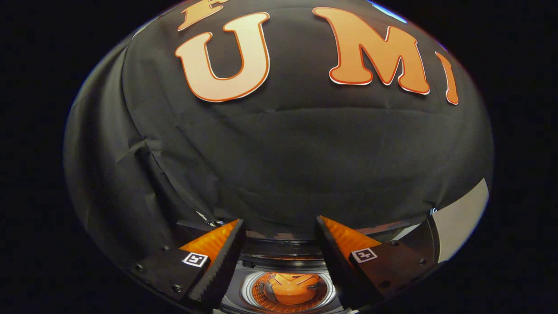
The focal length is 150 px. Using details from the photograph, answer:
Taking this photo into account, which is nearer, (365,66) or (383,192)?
(365,66)

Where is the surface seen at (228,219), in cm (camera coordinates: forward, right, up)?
(74.7, -28.9, -40.6)

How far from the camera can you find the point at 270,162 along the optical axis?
50.1 cm

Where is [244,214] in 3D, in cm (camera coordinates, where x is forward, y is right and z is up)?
(74.3, -18.6, -35.5)

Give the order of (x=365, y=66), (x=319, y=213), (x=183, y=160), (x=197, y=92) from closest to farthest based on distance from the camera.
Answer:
1. (x=365, y=66)
2. (x=197, y=92)
3. (x=183, y=160)
4. (x=319, y=213)

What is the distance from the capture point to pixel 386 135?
0.365 m

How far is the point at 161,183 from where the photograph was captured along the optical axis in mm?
490

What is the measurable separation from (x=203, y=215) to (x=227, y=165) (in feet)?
1.279

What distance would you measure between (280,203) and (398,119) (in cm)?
59.4

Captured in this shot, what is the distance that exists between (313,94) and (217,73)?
0.907 feet

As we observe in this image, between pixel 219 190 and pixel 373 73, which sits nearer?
pixel 373 73

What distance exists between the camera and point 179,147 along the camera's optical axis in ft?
1.682

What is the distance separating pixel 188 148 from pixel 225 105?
0.918ft

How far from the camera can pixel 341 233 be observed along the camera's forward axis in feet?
0.333

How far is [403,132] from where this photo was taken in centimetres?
34.5

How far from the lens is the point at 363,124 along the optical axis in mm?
362

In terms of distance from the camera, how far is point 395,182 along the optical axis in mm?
463
